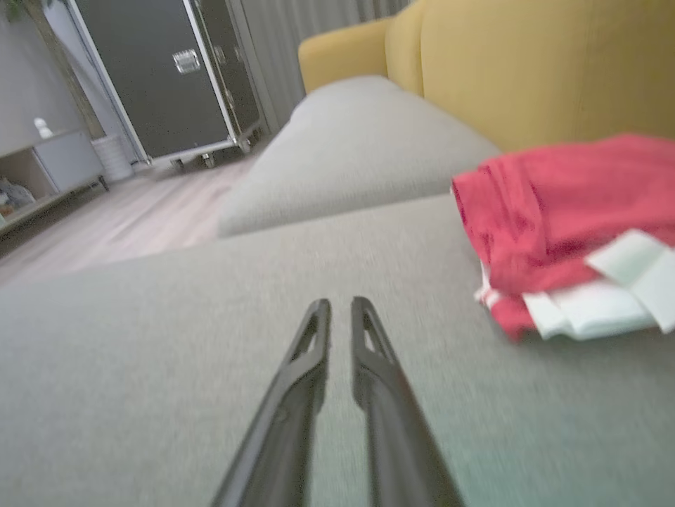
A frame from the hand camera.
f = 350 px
### Length of the straight line joining pixel (129, 36) and pixel (3, 456) (centimeters)?
In the real scene, pixel (129, 36) and pixel (3, 456) are separated by 274.0 centimeters, point to point.

### In the actual world, pixel (271, 217) is how far from pixel (56, 151) (centimeters)?
The segment joining pixel (271, 217) and pixel (56, 151) has a length of 255.9 centimeters.

### Can you measure pixel (418, 300) to pixel (15, 58) (centimeters)?
Straight-line distance, pixel (418, 300) to pixel (15, 58): 364.7 centimeters.

### Depth check: is pixel (418, 300) in front of pixel (15, 58) from the camera's point of view? Yes or no?
yes

### Guess how far pixel (56, 151) is from the lens. I need it in centimeters.
Pixel (56, 151) lies at roughly 233.6 centimeters from the camera.

### Depth ordering question: pixel (129, 36) in front of pixel (616, 60) relative to the camera? Yes or no?
no

### Which lies at the greater depth: pixel (271, 217) or pixel (3, 456)?
Given pixel (271, 217) and pixel (3, 456), the farther one from the lens is pixel (271, 217).

